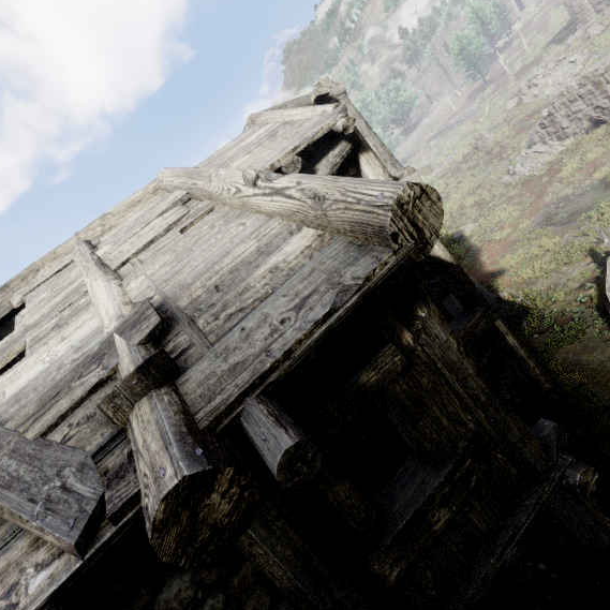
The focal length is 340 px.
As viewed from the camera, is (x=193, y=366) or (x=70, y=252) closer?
(x=193, y=366)

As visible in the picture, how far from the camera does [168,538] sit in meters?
1.65

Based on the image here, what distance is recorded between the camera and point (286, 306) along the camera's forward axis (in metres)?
2.43

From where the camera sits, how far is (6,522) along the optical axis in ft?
7.06

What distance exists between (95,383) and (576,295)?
1130 cm

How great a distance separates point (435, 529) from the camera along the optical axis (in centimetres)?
300

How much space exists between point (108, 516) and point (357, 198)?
2.47 metres

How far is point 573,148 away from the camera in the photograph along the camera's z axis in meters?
17.0

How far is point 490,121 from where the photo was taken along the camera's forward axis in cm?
3215

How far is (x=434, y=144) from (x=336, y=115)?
59.6 metres

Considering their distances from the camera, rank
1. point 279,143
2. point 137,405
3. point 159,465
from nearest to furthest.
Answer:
1. point 159,465
2. point 137,405
3. point 279,143

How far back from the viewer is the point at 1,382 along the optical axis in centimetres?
376

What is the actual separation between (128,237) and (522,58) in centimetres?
6258

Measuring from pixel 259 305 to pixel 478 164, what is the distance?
28634 mm

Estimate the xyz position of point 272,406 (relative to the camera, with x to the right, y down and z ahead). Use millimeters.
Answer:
(-184, 575, 1940)

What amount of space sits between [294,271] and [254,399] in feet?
3.80

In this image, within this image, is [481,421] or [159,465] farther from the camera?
[481,421]

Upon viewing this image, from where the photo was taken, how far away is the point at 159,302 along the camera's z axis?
3453 mm

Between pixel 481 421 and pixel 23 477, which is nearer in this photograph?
pixel 23 477

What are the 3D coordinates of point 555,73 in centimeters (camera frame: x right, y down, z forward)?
(1725, -1596, 2375)

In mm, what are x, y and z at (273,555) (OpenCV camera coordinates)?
(-222, 1762, 2414)

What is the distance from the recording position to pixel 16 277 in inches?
239

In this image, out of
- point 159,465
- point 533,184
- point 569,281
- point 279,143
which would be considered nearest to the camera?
point 159,465
